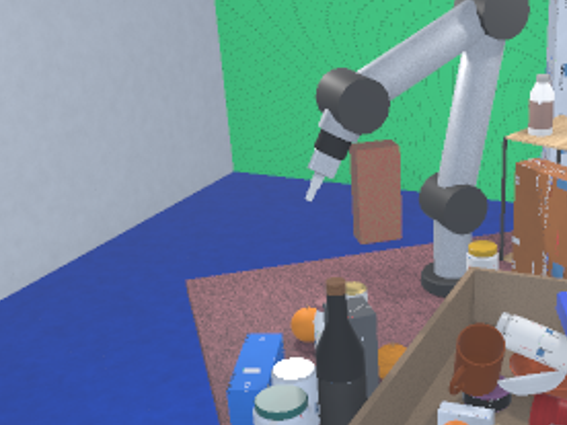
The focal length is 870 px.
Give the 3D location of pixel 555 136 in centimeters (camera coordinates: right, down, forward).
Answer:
(60.2, -17.0, 188.9)

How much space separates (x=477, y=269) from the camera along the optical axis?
169.1cm

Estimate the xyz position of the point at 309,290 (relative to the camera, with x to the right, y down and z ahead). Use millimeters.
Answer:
(58, 175, 1943)

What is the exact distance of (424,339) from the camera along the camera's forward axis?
1458mm

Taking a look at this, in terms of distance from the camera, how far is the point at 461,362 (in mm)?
1358

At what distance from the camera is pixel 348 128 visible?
163.7cm

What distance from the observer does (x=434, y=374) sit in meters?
1.533

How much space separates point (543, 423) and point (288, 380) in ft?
1.345

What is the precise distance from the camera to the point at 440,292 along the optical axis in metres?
1.850

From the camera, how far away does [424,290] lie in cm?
189.5

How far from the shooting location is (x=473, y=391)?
1401 millimetres
